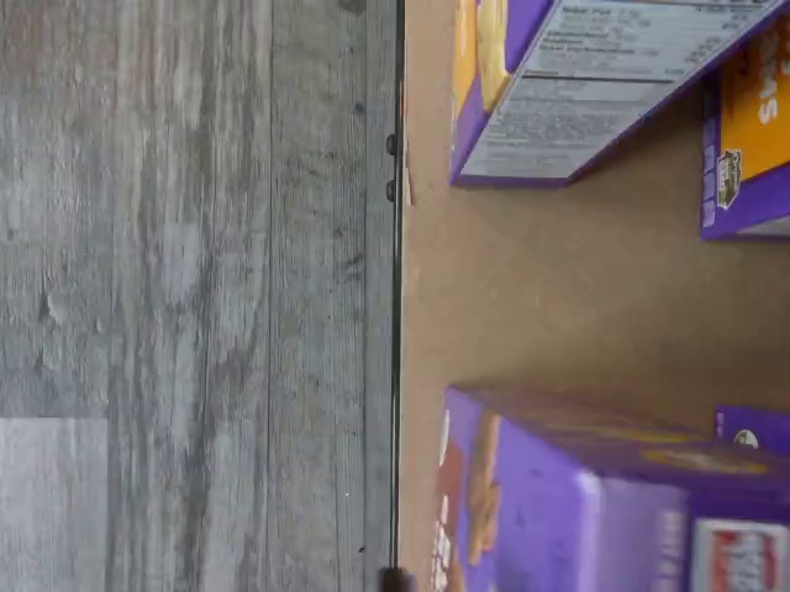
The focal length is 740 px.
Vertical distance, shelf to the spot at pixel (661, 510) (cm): 20.2
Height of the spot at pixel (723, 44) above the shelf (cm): 15.0
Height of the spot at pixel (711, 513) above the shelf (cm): 20.1
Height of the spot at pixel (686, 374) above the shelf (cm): 0.0
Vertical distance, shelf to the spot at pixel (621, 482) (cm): 20.0
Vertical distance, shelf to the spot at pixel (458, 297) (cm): 0.0
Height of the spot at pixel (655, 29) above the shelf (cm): 15.6
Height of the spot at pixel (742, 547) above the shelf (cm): 20.1
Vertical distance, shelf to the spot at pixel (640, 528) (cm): 20.2
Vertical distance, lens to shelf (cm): 30.2
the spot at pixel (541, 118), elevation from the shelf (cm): 9.5
